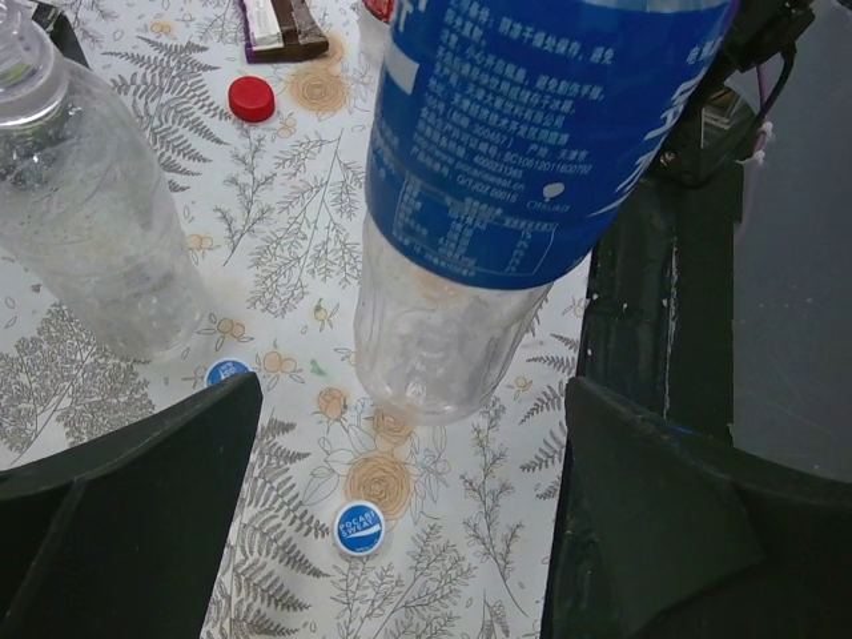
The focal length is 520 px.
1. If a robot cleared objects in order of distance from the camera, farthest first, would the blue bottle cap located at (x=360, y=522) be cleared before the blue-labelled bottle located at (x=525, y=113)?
yes
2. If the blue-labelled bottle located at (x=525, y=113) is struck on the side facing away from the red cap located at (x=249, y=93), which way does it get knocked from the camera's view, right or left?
left
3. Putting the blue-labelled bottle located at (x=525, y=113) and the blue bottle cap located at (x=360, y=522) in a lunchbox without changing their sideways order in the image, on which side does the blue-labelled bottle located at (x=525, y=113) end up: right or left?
right
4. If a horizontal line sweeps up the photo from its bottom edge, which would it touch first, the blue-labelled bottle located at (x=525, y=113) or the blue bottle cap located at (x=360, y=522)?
the blue bottle cap
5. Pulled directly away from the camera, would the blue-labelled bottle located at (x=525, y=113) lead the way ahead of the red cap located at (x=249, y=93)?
no
